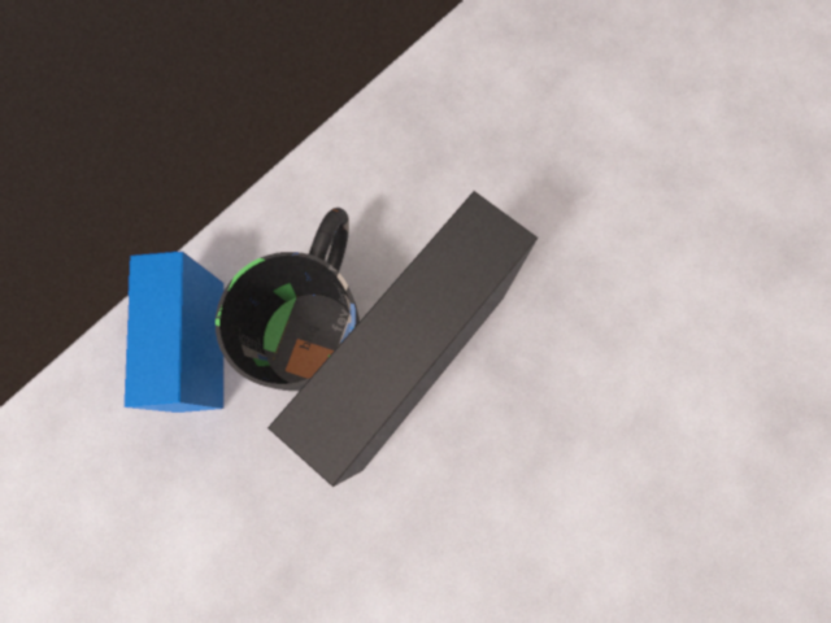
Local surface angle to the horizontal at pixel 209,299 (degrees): 90°
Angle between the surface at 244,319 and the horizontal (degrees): 86°
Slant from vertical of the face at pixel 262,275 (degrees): 2°
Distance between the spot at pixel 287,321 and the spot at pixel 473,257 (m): 0.15 m
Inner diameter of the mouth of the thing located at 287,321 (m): 0.07 m
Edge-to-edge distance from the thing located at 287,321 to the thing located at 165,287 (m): 0.02 m
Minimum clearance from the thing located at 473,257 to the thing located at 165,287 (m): 0.06 m
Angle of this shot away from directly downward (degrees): 14°
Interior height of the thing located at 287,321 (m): 0.06 m
